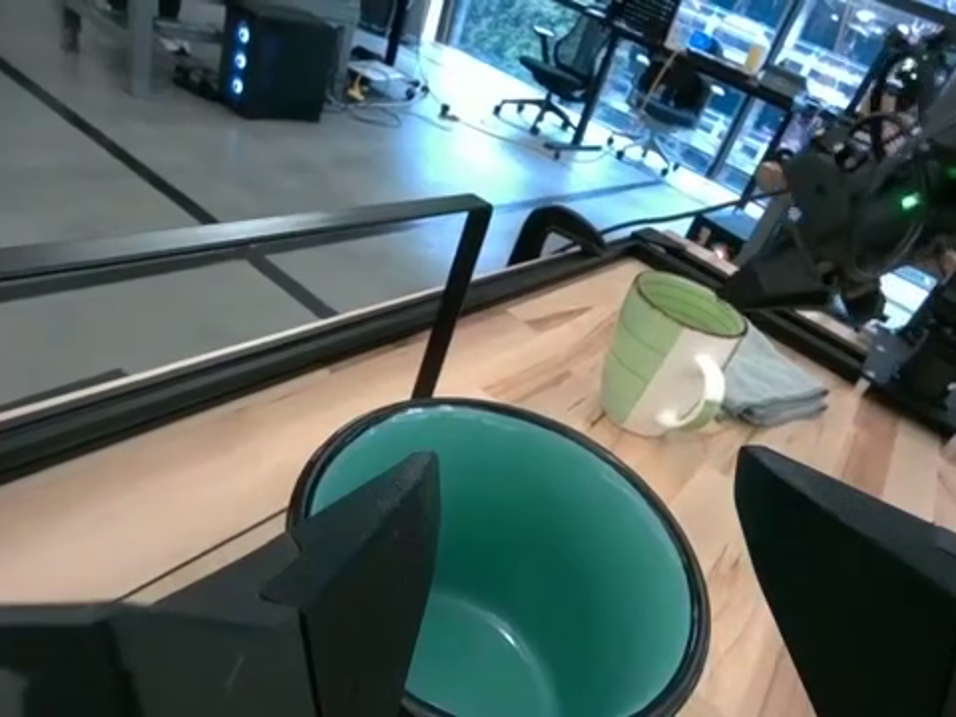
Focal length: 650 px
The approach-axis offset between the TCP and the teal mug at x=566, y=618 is 8 cm.
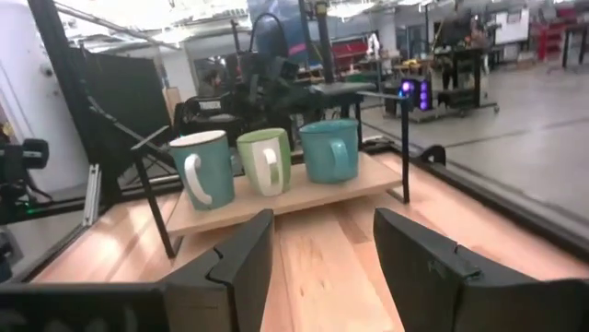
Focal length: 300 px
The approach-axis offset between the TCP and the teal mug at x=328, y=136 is 39 cm.
